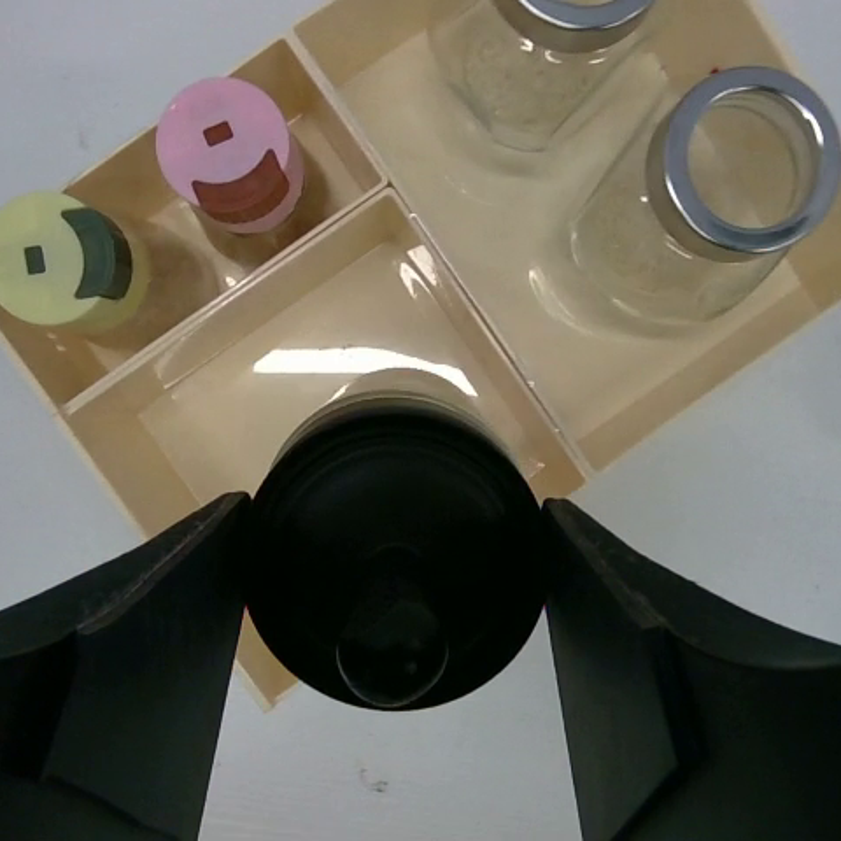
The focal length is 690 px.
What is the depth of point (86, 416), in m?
0.286
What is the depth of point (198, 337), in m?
0.294
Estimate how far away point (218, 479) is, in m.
0.346
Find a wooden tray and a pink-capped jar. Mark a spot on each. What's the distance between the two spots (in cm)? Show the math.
Wooden tray: pixel (398, 275), depth ≈ 34.5 cm
Pink-capped jar: pixel (230, 156), depth ≈ 23.4 cm
Difference across the image ≈ 5.6 cm
Depth difference = 34.5 - 23.4 = 11.1 cm
Distance = sqrt(difference across the image^2 + depth difference^2) = sqrt(5.6^2 + 11.1^2) = 12.4 cm
